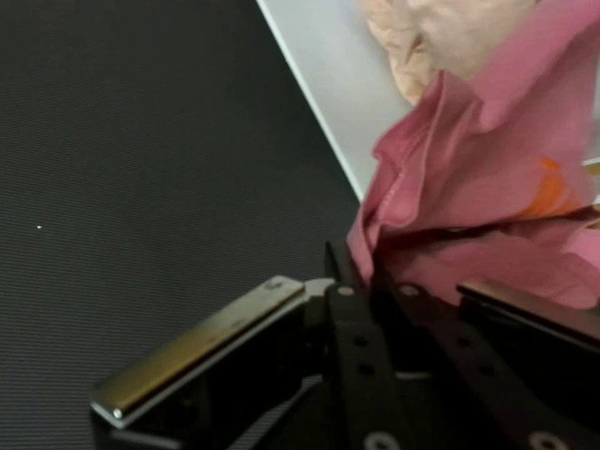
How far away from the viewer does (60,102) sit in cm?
41.2

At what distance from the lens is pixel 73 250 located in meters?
0.387

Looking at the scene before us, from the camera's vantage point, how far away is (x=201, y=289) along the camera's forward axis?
431 millimetres

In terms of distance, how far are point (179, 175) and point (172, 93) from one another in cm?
9.0

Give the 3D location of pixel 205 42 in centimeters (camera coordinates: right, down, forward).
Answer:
(-10.4, -20.1, 49.9)

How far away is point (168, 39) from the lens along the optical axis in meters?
0.478

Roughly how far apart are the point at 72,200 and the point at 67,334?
0.116 m

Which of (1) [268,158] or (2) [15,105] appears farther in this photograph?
(1) [268,158]

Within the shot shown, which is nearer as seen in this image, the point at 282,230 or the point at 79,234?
the point at 79,234

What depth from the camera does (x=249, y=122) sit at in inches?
19.76

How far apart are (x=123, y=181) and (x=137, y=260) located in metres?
0.076

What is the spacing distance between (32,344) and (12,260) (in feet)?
0.231

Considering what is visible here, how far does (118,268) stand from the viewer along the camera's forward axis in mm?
401

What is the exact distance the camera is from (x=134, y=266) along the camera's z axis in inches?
16.05

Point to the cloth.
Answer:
[469,175]

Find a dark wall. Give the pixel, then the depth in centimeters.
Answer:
(63, 157), 40.2 centimeters

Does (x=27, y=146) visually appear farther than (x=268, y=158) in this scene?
No

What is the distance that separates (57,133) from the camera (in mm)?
404

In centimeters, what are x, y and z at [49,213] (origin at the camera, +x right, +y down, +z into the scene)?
(-21.7, -1.0, 38.5)
